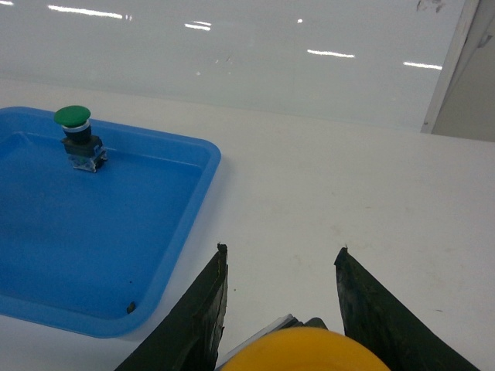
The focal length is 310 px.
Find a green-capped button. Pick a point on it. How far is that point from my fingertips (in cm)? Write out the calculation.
Where the fingertips would meet: pixel (281, 265), depth: about 10.1 cm
Green-capped button: pixel (71, 116), depth: about 34.6 cm
Ahead = object depth - fingertip depth = 34.6 - 10.1 = 24.5 cm
Right of the fingertips: about -21.2 cm
Down from the fingertips: about -11.1 cm
Total distance = sqrt(ahead^2 + right^2 + down^2) = sqrt(24.5^2 + (-21.2)^2 + (-11.1)^2) = 34.2 cm
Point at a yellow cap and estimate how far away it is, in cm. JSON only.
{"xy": [299, 348], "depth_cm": 6.1}
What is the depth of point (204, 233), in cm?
33.9
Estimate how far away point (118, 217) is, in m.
0.343
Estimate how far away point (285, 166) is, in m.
0.436
